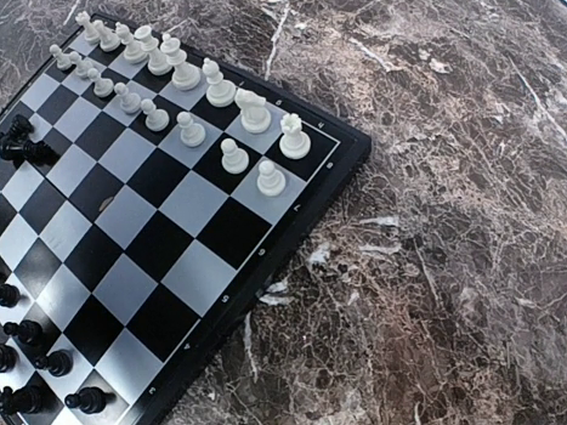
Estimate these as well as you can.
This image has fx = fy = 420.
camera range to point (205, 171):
246 mm
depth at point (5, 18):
389 mm
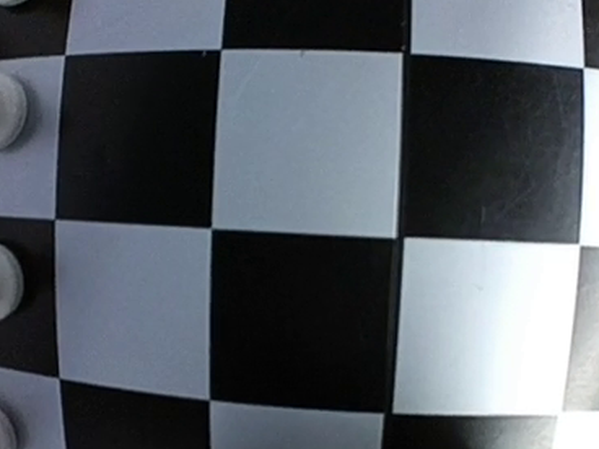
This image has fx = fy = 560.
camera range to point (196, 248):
97 mm
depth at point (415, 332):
94 mm
